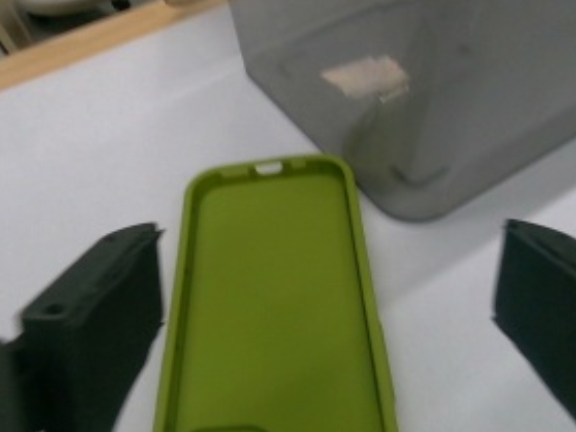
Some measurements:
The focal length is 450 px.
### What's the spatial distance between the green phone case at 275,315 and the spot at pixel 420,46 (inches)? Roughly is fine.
4 in

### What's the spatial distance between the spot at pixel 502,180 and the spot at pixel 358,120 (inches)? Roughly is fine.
3 in

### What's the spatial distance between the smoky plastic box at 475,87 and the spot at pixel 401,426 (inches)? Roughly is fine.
4 in

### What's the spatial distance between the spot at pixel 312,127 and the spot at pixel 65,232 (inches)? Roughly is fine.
5 in

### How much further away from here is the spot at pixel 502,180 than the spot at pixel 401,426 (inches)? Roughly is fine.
2 in

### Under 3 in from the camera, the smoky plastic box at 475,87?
no

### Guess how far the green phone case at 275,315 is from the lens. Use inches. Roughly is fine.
7 in

